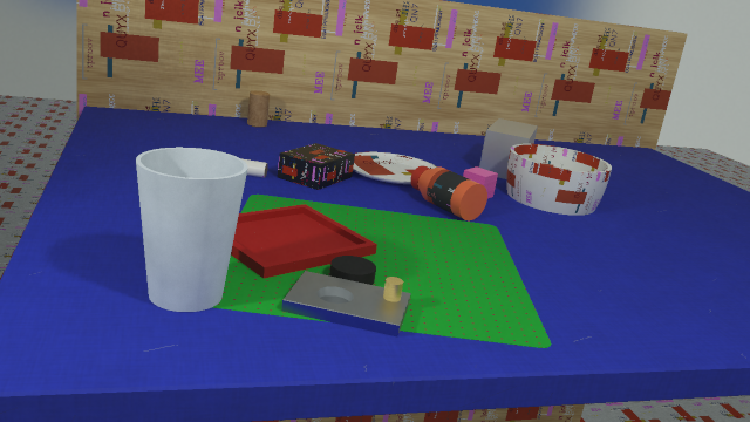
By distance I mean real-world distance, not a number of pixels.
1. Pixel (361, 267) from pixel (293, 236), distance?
approx. 4 inches
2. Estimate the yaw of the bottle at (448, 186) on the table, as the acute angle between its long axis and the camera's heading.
approx. 41 deg
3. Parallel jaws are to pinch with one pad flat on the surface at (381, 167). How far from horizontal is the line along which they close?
approx. 90 deg
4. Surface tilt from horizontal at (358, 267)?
approx. 0 deg
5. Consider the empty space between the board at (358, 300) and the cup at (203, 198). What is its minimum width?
approx. 2 inches
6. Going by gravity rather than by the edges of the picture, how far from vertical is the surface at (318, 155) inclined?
approx. 90 deg
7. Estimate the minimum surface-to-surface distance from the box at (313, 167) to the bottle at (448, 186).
approx. 3 inches
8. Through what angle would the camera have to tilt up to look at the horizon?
approx. 19 deg
